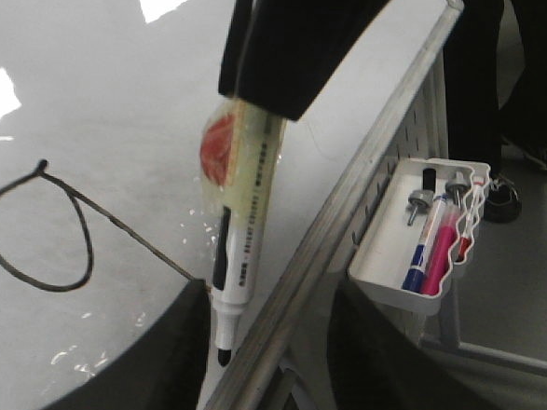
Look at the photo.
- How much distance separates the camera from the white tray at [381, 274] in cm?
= 46.2
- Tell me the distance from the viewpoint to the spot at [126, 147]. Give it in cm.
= 25.0
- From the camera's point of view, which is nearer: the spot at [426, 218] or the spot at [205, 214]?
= spot at [205, 214]
